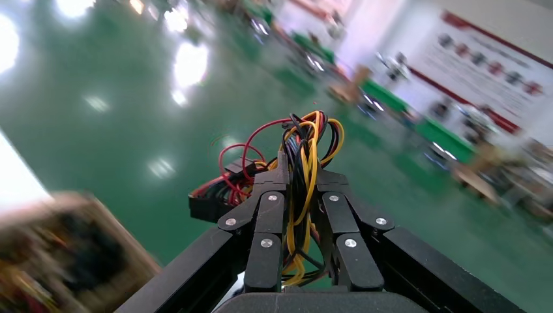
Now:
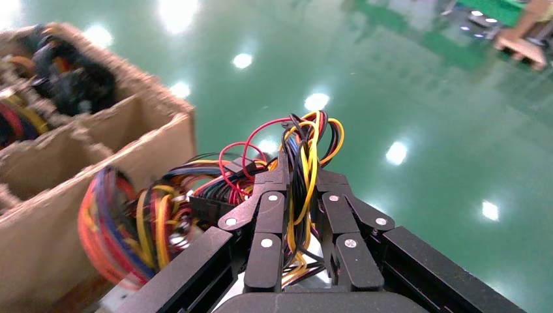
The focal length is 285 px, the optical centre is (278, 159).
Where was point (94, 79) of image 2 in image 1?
[108, 248]
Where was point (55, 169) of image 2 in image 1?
out of view
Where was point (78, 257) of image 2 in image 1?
out of view
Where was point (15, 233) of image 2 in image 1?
out of view
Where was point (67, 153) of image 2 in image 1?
out of view
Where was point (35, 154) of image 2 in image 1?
out of view
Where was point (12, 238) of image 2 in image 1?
out of view
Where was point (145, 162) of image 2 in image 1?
out of view
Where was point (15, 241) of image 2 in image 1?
out of view
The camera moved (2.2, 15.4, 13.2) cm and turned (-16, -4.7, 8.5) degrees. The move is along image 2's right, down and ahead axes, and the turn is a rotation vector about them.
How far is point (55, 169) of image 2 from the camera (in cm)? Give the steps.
Same point in image 1: out of view, so can't triangulate
Estimated depth ~ 32.9 cm
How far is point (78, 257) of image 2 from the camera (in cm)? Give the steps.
Same point in image 1: out of view, so can't triangulate
Estimated depth ~ 31.0 cm
